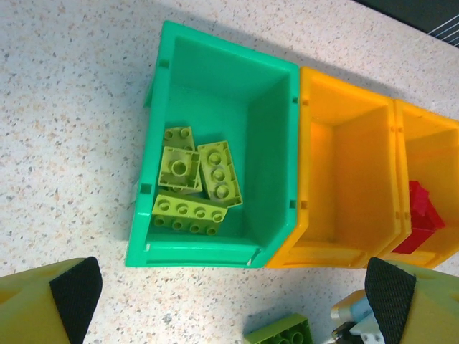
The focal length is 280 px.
**Question:** tell me up or down in the wrist image to point at the lime lego at (x=279, y=330)
**Answer:** Down.

**Question:** How much lateral travel brings the tool tip in line with the red lego at (x=419, y=216) (inches)? No need to be exact.
**Answer:** Right 8 in.

**Question:** In the approach direction, what's the distance between the fingertips and the green bin at (x=275, y=150) (inches)? No need to be exact.
**Answer:** 6 in.

